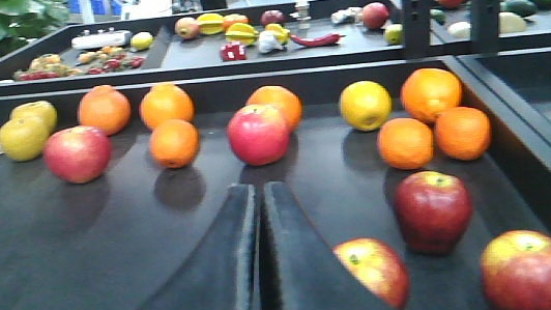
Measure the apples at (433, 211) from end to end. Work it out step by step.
Actual size: about 8.4 cm
Opposite edges: (433, 172), (433, 254)
Size in pixels = 254 - 172 = 82 px
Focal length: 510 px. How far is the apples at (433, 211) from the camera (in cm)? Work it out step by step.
Depth = focal length * actual size / size in pixels = 510 * 8.4 / 82 = 52.2 cm
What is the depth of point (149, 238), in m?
0.643
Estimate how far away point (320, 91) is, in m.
1.017
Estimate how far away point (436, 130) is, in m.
0.738
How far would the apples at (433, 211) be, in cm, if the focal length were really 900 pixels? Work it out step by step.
Depth = focal length * actual size / size in pixels = 900 * 8.4 / 82 = 92.2 cm
